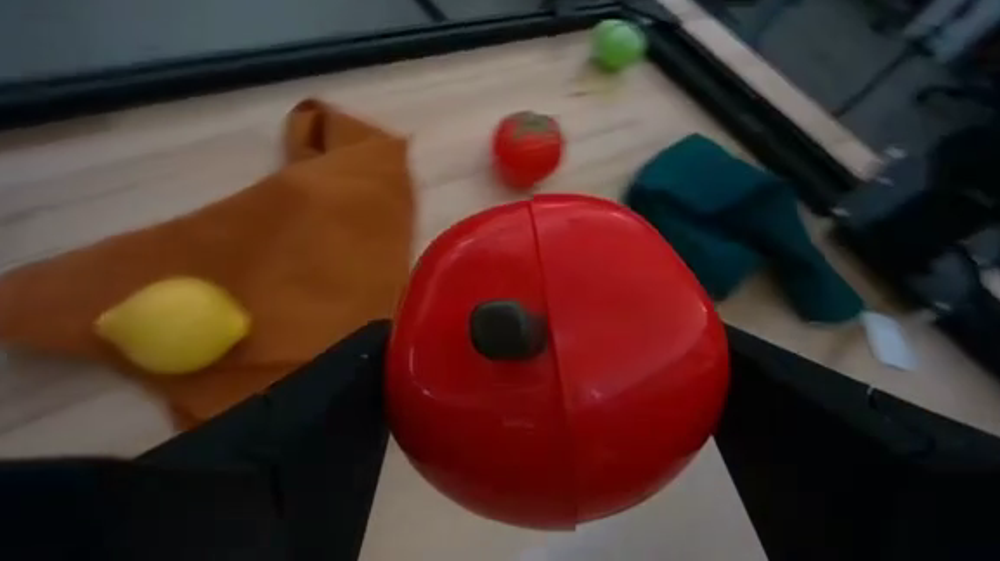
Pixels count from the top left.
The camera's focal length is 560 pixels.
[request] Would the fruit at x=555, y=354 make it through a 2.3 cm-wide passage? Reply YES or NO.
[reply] NO.
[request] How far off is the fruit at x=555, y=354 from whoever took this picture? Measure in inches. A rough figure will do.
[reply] Approx. 3 in.
